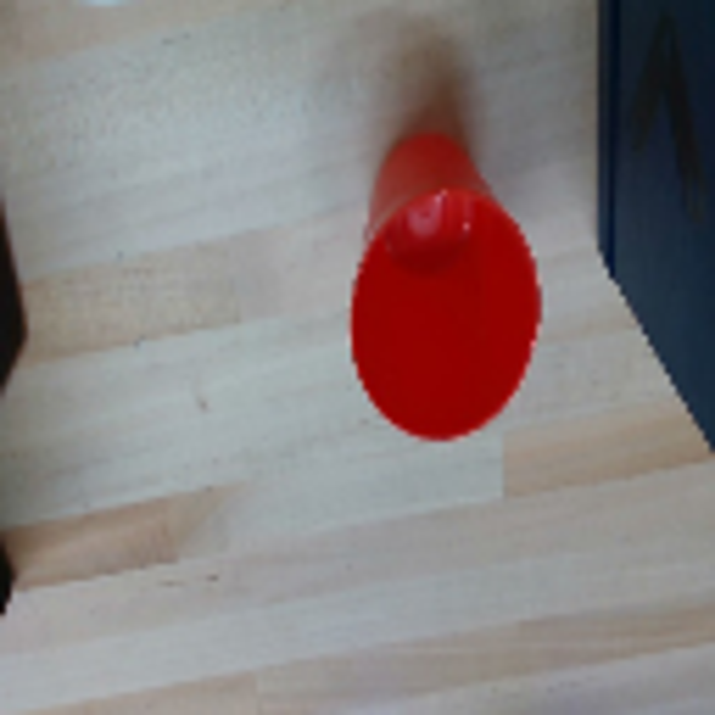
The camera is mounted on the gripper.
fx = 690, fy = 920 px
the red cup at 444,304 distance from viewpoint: 0.319 meters
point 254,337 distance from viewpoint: 0.355 meters
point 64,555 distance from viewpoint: 0.407 meters
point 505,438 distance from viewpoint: 0.379 meters
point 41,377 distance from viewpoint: 0.362 meters
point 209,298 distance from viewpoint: 0.347 meters
